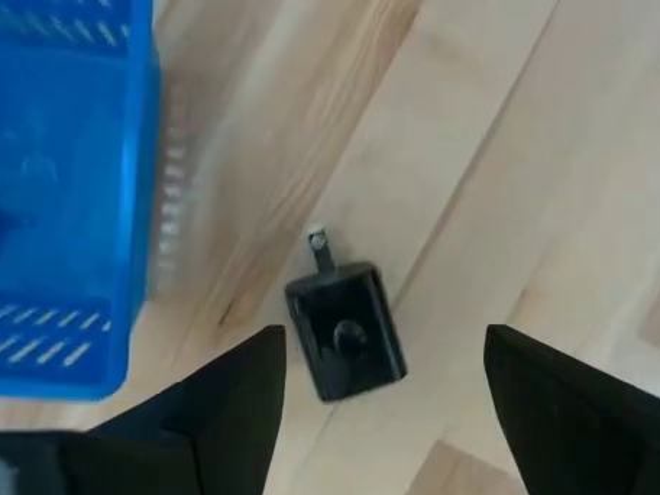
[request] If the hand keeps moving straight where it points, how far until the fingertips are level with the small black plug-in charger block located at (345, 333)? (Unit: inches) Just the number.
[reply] 1.4
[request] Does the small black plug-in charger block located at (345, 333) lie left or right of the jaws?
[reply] left
